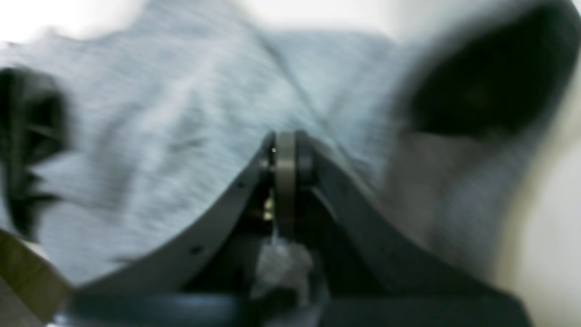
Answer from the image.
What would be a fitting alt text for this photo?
A blurry close-up of a dark gripper over crumpled grey-blue fabric.
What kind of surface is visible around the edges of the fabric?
A pale, plain surface
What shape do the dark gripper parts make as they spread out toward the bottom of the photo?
They form a rough triangle that narrows toward the top.
please estimate depth for the cloth at (158, 113)
approx. 17 cm
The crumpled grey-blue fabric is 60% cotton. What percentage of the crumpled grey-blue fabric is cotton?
The fabric is 60% cotton.
